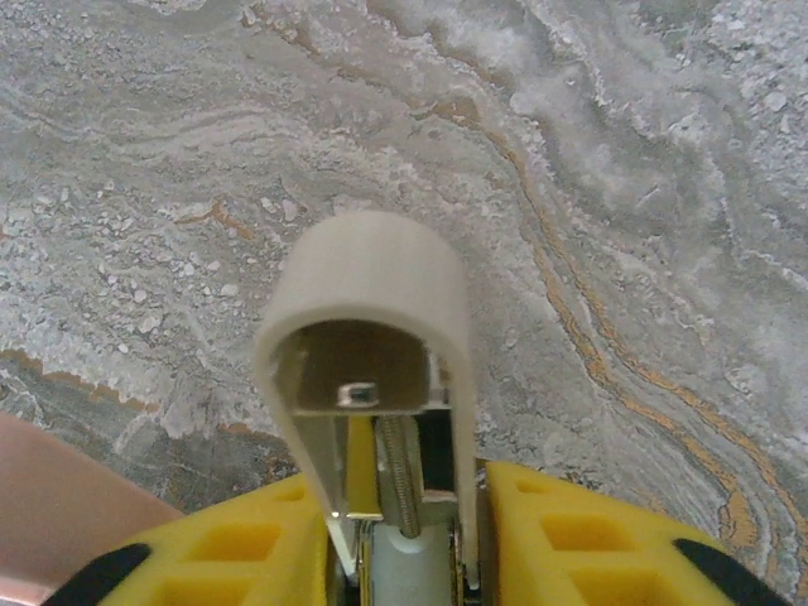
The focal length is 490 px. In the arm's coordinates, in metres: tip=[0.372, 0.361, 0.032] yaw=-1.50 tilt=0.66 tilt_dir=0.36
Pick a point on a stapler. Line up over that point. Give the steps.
Stapler: at (366, 291)
Where the gripper would land: (411, 490)
Error right in the image ≈ 0.008 m (measured parallel to the ground, though from here the point appears left of the landing spot)
Error up in the image ≈ 0.027 m
Image right, in the arm's axes = (cos(yaw), sin(yaw)) = (cos(-1.50), sin(-1.50)) = (0.071, -0.997)
Image up, in the arm's axes = (-sin(yaw), cos(yaw)) = (0.997, 0.071)
Move = error right × image right + error up × image up = 0.008 × (0.071, -0.997) + 0.027 × (0.997, 0.071) = (0.027, -0.006) m
New position = tip + move = (0.372, 0.361) + (0.027, -0.006) = (0.399, 0.355) m
Length of the move = √(0.027² + (-0.006)²) = 0.028 m
Already lined up (within 0.02 m)? 0.028 ≥ 0.02, so no
